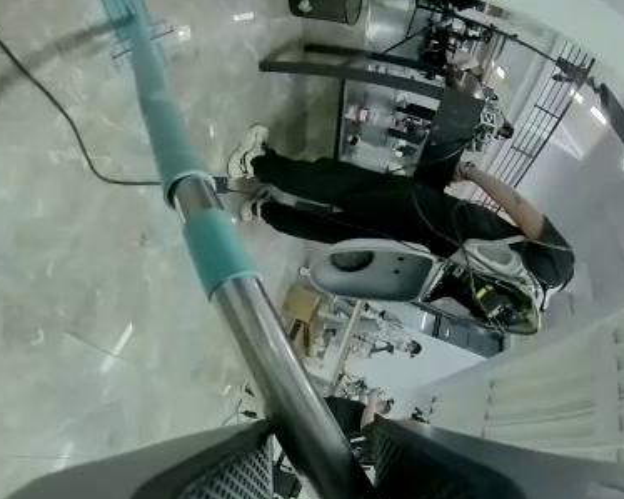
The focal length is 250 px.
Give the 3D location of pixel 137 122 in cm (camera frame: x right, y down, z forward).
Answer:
(-45.4, -35.2, 58.3)

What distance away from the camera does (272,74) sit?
1.069 m

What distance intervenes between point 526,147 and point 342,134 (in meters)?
7.511

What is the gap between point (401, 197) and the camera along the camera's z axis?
2.745ft

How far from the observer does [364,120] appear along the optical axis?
109.9 centimetres

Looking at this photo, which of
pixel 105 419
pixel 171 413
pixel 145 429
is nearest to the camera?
pixel 105 419

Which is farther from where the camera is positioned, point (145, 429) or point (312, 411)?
point (145, 429)

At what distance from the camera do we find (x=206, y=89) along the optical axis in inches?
30.15

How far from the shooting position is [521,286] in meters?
0.655

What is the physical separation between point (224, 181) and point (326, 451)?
35.04 inches

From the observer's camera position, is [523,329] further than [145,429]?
No

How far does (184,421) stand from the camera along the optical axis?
3.762 ft

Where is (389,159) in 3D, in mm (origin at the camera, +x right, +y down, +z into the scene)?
(414, -502, 1343)

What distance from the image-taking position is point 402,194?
83.8 centimetres

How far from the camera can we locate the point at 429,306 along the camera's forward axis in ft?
3.008

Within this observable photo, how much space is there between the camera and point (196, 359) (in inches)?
45.62

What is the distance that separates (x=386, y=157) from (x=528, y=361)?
2.775 m

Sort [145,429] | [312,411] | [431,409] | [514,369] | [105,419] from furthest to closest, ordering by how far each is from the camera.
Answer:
[431,409], [514,369], [145,429], [105,419], [312,411]

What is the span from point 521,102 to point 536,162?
5.526 ft

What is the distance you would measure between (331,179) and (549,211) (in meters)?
8.246

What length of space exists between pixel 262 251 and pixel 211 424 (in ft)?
4.363

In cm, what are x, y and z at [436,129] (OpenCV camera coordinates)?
(45.0, -46.3, 86.6)

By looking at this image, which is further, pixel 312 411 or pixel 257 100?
pixel 257 100
